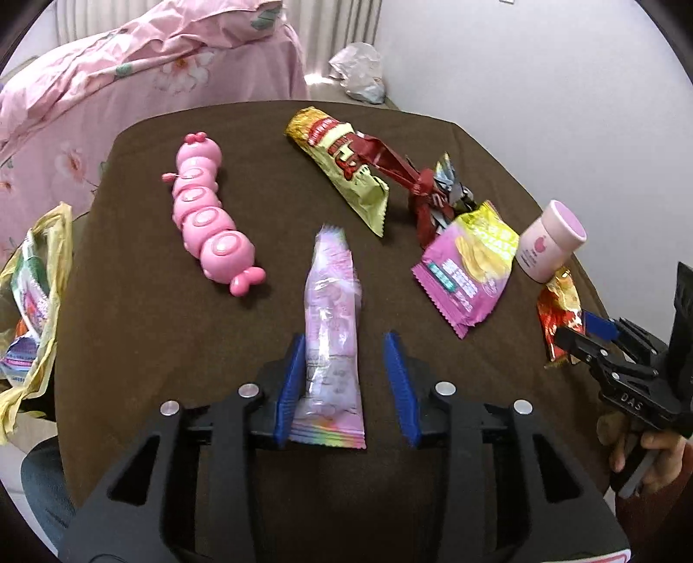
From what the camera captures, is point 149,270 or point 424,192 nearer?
point 149,270

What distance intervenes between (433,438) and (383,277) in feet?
0.385

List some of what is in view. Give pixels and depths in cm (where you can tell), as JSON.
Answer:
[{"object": "yellow-green packet", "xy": [346, 169], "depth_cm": 17.7}, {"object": "pink caterpillar toy", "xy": [212, 225], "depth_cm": 13.6}, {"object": "crumpled red wrapper", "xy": [416, 182], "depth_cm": 18.4}, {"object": "long pale pink wrapper", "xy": [331, 312], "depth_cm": 12.0}, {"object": "yellow plastic bag", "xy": [34, 303]}, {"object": "brown table", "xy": [151, 355], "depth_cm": 11.0}]

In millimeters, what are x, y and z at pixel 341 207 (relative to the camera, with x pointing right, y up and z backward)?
(-2, 53, -199)

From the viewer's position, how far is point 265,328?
135mm

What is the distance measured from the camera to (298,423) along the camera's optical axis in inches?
3.80

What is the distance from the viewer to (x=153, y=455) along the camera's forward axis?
0.047 meters

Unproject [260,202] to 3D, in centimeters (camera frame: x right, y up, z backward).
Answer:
(-6.1, 5.5, -18.6)

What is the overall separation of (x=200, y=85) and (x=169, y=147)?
0.665 feet

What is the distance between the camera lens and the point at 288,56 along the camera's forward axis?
33.3cm

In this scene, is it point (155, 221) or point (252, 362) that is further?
point (155, 221)

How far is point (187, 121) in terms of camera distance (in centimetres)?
24.6

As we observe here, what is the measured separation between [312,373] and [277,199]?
135 millimetres

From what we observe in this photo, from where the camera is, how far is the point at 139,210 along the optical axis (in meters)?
0.158

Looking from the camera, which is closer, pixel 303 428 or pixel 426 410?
pixel 426 410

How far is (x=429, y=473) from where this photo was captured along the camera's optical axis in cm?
10.6

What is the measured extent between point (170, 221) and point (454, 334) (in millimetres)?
209

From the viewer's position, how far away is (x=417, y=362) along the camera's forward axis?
3.64 inches
